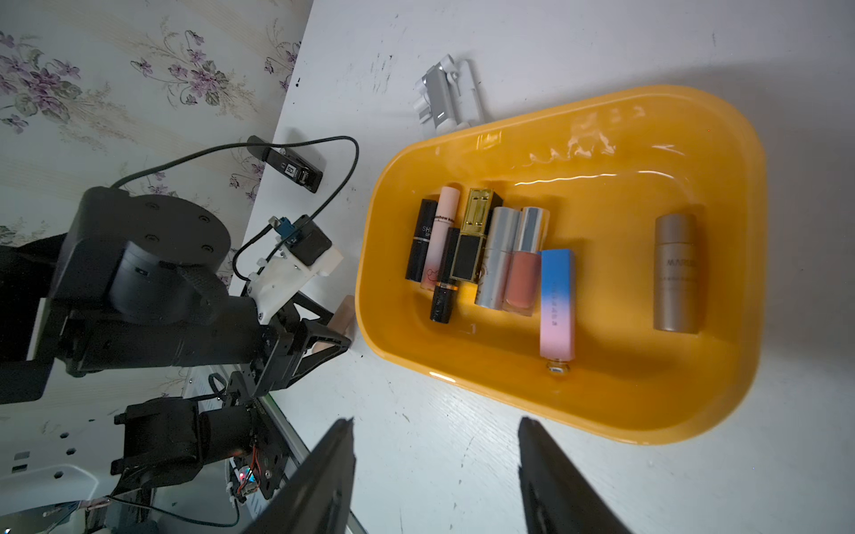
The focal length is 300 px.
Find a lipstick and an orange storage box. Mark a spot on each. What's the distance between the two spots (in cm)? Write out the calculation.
Lipstick: pixel (429, 204), depth: about 28.5 cm
Orange storage box: pixel (616, 160), depth: about 20.3 cm
Gap in the image plane: about 12.7 cm
Depth gap = 28.5 - 20.3 = 8.2 cm
Distance = sqrt(gap in the image plane^2 + depth gap^2) = sqrt(12.7^2 + 8.2^2) = 15.1 cm
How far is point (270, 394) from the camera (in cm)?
43.9
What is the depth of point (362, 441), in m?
0.316
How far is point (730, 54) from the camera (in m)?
0.186
